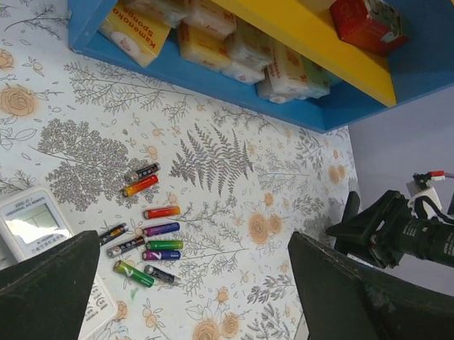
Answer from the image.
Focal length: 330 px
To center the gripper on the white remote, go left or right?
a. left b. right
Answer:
a.
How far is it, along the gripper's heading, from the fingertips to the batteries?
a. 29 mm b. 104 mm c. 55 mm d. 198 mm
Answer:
b.
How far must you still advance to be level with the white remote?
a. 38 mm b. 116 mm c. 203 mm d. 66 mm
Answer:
d.
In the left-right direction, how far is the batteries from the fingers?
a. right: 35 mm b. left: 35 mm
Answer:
b.
